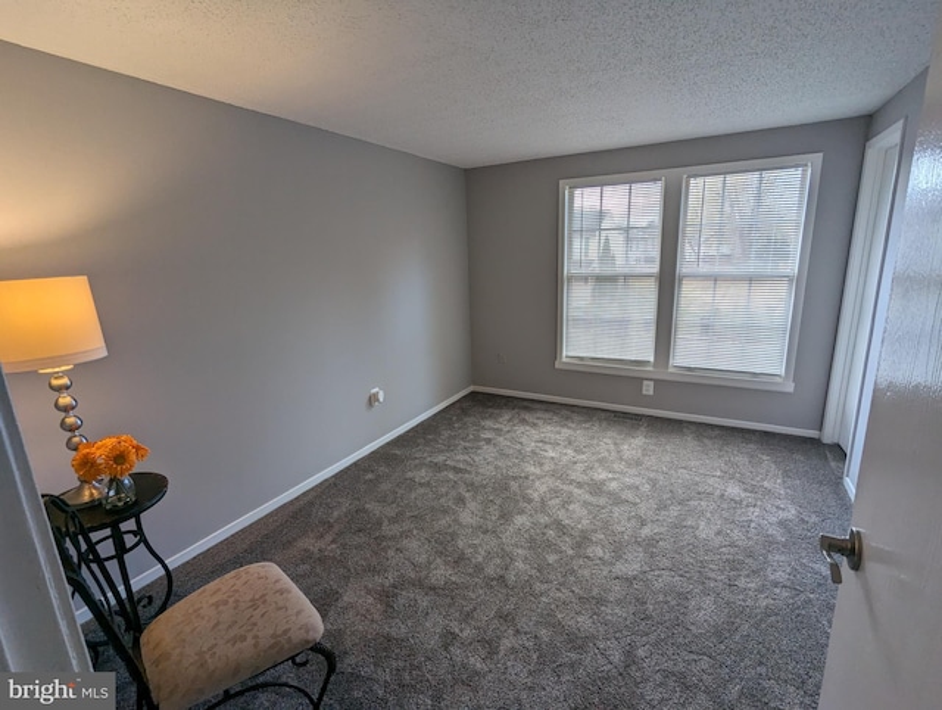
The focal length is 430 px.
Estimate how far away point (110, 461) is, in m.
1.604
